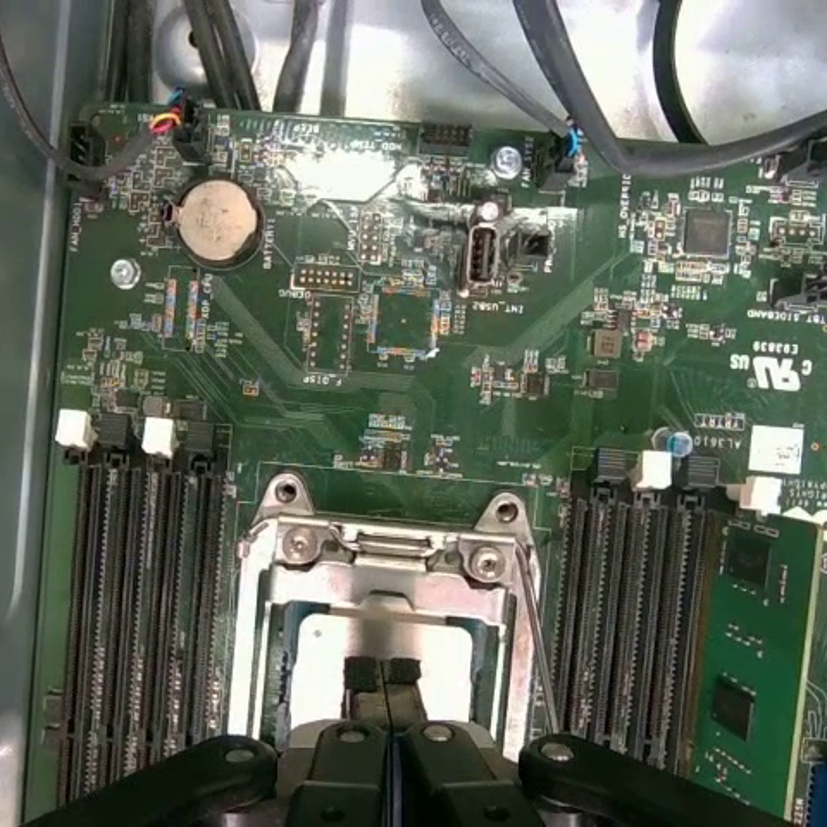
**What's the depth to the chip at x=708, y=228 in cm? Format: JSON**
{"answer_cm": 17.0}

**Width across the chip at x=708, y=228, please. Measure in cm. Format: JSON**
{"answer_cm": 1.1}

